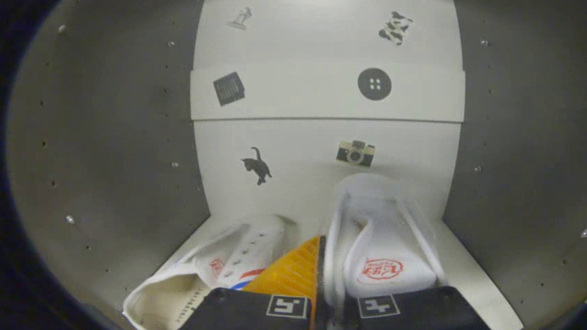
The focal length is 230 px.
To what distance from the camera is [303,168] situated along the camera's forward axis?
0.280 meters

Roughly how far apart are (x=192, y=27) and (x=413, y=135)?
34.4 centimetres

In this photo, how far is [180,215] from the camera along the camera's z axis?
263mm

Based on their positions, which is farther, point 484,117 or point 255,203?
point 255,203

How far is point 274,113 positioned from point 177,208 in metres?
0.185

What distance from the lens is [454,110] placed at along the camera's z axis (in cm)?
22.2

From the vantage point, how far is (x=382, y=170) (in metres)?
0.263

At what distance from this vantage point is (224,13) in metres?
0.235

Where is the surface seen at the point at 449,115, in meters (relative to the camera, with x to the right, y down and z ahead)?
(0.192, -0.070, 0.225)

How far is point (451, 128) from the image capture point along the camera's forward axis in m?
0.230

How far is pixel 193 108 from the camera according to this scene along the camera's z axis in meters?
0.281

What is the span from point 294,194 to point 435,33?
309 mm

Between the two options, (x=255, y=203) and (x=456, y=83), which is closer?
(x=456, y=83)

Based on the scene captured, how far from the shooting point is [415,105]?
23.1 centimetres

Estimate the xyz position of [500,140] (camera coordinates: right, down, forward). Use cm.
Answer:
(20.5, -2.6, 15.4)

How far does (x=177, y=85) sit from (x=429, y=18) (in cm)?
34.1

